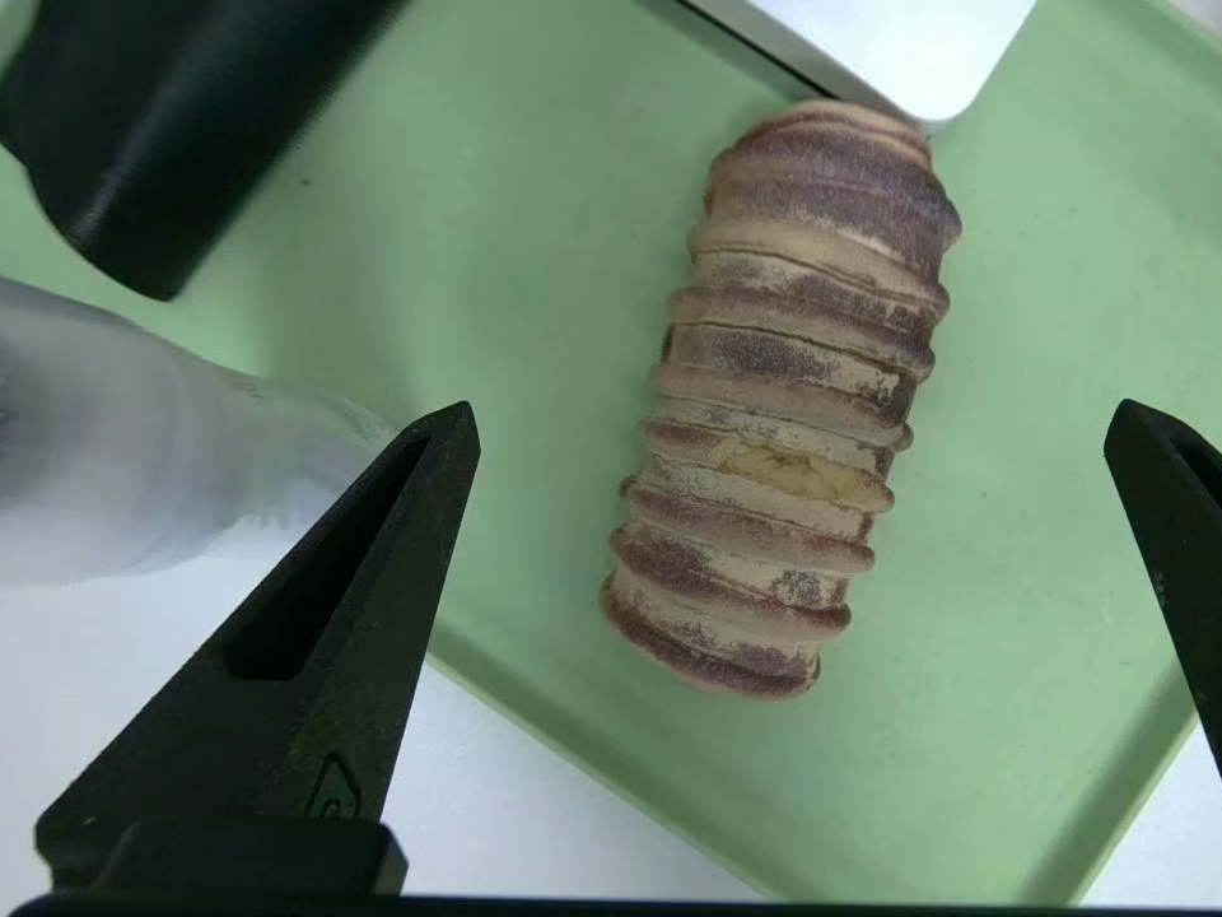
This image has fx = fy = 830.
Prompt: Is the striped tan-and-purple bread loaf's width bigger than 10cm?
Options: No | Yes
Response: No

Prompt: Work out whether the striped tan-and-purple bread loaf or the green tray is the more distant one.
Options: the green tray | the striped tan-and-purple bread loaf
Response: the green tray

Prompt: real length of the striped tan-and-purple bread loaf?
Options: 14.7cm | 9.6cm | 22.6cm | 34.7cm
Response: 14.7cm

